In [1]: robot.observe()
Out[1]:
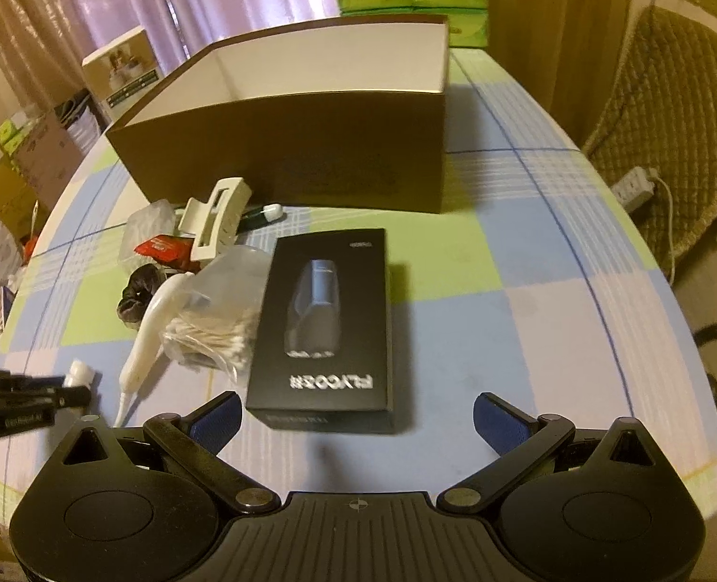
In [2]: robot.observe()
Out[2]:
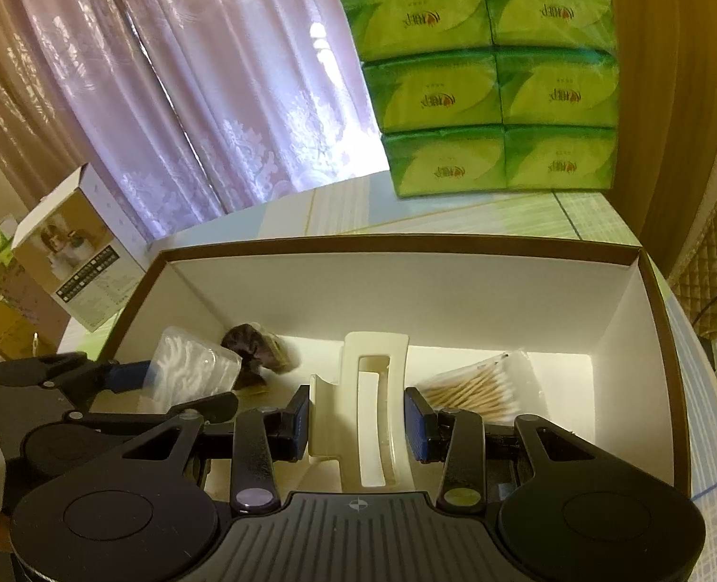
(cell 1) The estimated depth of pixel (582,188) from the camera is 11.7 in.
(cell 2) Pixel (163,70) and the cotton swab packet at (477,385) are 52.1 in apart.
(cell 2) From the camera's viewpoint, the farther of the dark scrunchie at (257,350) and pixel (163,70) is pixel (163,70).
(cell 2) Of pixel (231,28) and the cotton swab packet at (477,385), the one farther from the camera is pixel (231,28).
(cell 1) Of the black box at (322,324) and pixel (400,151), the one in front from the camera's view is the black box at (322,324).
